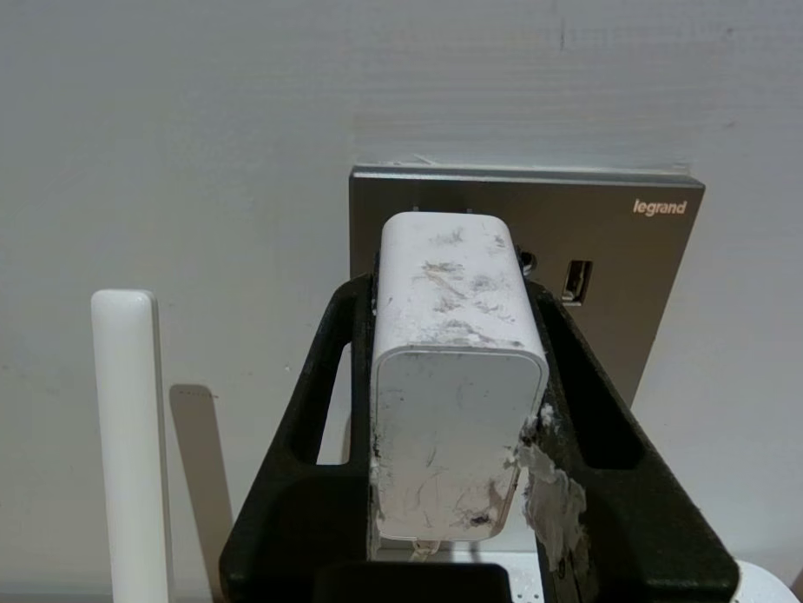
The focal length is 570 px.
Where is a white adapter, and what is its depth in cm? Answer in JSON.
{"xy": [460, 363], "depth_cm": 9.3}
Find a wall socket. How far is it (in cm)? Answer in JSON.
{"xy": [599, 222], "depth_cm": 13.4}
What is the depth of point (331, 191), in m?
0.139
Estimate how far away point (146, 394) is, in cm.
12.5
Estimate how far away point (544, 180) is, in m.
0.128
